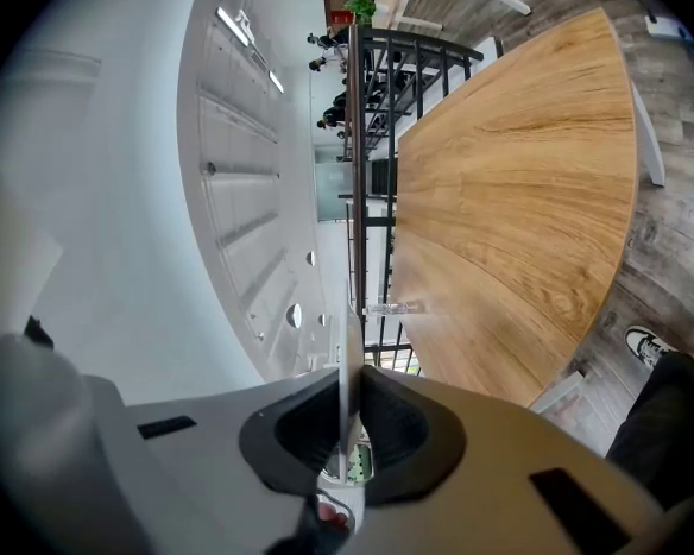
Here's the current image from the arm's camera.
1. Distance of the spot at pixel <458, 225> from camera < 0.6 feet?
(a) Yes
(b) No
b
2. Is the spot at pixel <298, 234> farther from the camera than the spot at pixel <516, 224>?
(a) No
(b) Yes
b
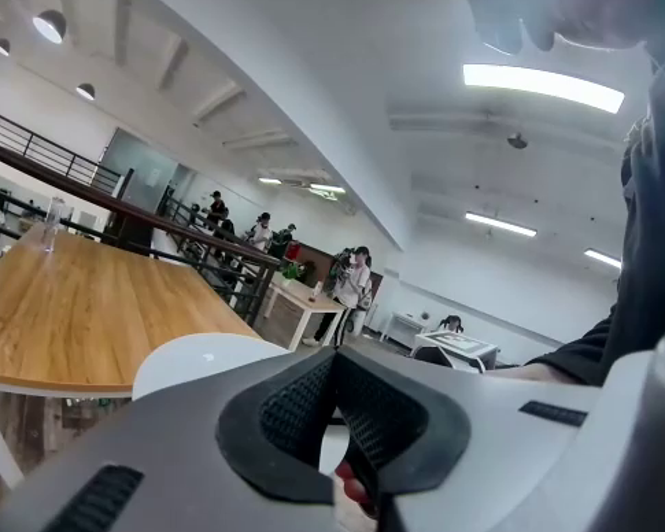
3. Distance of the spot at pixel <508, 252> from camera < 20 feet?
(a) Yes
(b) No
a
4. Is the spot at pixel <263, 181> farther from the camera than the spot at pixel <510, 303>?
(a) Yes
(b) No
a
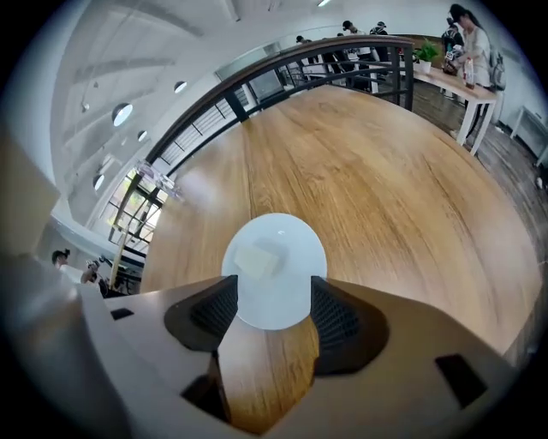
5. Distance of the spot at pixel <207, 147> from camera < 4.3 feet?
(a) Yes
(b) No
a
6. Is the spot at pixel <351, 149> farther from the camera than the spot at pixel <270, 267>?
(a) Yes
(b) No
a
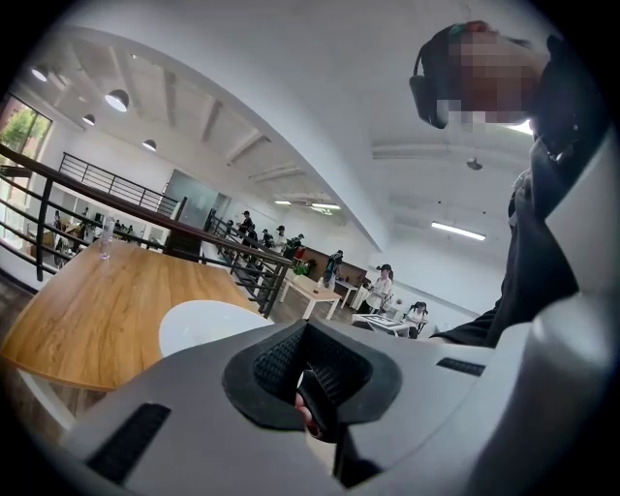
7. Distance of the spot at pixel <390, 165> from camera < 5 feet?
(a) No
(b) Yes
a
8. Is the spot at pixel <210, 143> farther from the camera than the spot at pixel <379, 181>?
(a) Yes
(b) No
a
